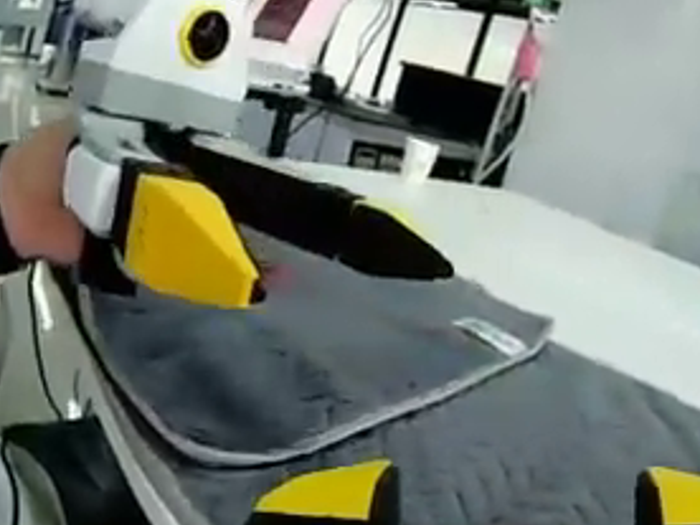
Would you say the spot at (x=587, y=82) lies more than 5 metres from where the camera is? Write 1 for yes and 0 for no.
0

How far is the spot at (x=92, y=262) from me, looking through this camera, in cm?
About 23.2 centimetres.

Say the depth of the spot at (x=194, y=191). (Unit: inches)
About 5.5 inches.

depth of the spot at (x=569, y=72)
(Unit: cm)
About 273.6 centimetres.

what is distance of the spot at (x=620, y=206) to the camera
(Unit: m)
About 2.589 metres.

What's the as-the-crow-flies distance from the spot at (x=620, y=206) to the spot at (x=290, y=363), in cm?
About 274.8 centimetres.

